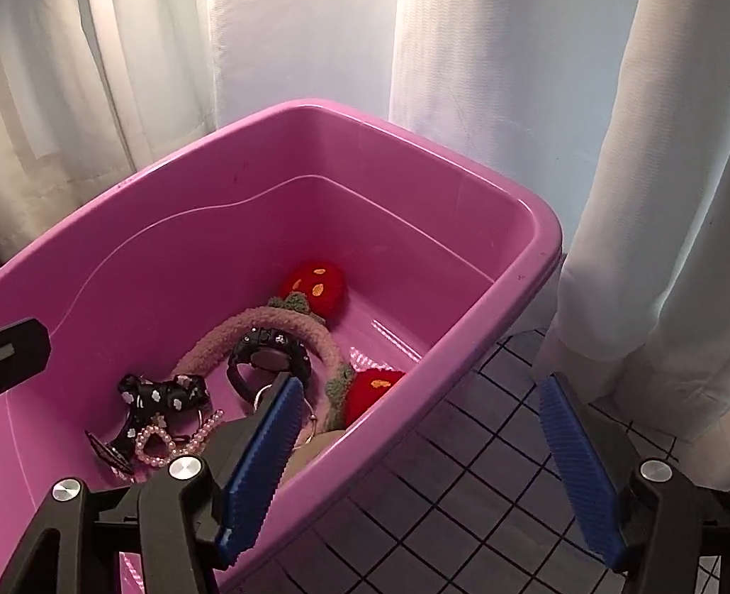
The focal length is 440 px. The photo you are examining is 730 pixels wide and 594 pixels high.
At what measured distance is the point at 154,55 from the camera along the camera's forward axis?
454mm

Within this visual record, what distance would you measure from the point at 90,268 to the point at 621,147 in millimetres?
343

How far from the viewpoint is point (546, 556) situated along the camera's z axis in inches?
10.37

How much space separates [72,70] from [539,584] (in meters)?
0.690

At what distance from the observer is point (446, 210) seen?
0.278 meters

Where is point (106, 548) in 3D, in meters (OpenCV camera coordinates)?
(-0.055, 0.052, 0.067)

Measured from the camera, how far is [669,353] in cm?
26.7

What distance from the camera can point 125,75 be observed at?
42.1 centimetres

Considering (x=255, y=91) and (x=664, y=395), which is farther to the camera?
(x=255, y=91)

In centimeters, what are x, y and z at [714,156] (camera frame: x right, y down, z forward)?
(18.1, -7.3, 16.6)

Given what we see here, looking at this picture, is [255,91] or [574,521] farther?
[255,91]

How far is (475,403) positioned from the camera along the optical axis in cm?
35.6

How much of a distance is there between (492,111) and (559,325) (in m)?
0.170

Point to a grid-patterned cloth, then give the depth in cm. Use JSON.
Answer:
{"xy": [456, 541], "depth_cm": 28.1}

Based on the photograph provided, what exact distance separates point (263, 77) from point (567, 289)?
31.0 centimetres

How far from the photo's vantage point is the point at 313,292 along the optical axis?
1.277 ft

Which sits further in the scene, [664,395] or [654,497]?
[664,395]

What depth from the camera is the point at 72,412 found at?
289 millimetres
